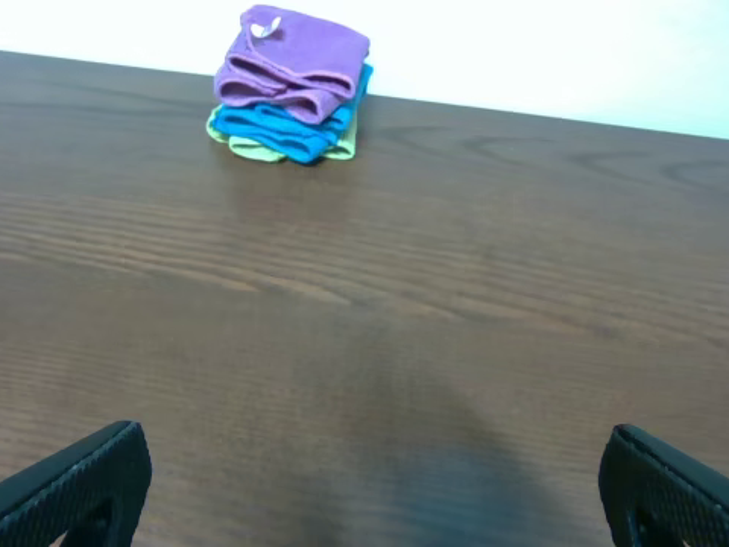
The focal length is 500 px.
The photo places the point at <265, 131> at a depth of 43 cm.
In camera coordinates, the point at <476, 251> has a depth of 38 cm.
The point at <359, 344> lies at a distance from the point at <85, 331> of about 16 cm.
The photo places the point at <720, 502> at a depth of 6 cm.
A string stretched from the point at <265, 131> to the point at <606, 234> would measure 31 cm.
The z-distance from the camera to the point at <85, 331> is 29 cm.
